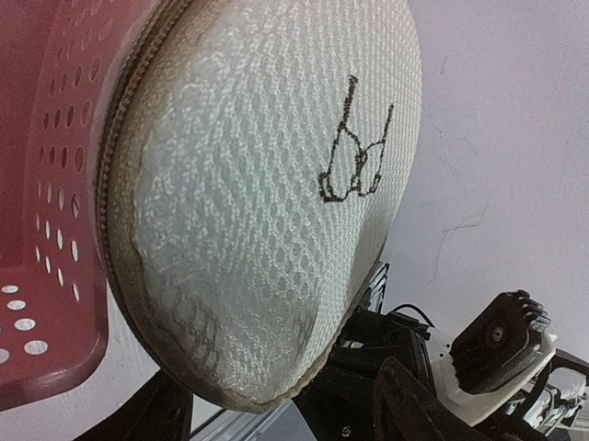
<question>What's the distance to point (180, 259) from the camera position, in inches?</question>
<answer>Approx. 2.4 inches</answer>
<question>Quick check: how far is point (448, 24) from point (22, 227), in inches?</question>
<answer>Approx. 28.1 inches</answer>
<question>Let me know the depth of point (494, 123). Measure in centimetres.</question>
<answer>Approx. 50.1 centimetres</answer>
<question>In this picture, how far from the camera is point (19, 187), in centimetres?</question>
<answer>Approx. 11.4 centimetres</answer>
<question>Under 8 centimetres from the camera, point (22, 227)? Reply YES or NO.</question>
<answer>NO</answer>
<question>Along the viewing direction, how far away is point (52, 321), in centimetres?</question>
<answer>Approx. 8.8 centimetres</answer>
